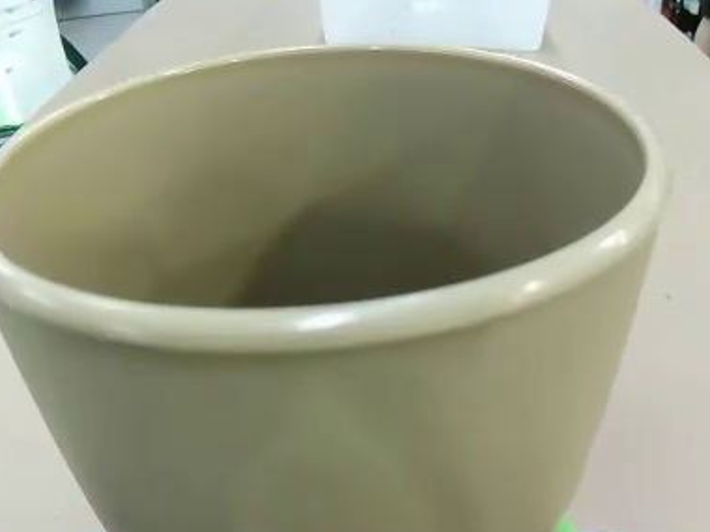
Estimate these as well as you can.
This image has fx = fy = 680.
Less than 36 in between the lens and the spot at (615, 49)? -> yes
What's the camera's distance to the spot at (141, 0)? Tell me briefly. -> Looks like 141.1 in.
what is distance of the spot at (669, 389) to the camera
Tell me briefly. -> Roughly 10.2 in from the viewpoint.
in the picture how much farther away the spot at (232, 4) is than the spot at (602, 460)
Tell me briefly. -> Around 18.8 in, I think.
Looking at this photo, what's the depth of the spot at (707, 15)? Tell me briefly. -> Looks like 75.3 in.
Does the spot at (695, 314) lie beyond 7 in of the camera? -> yes
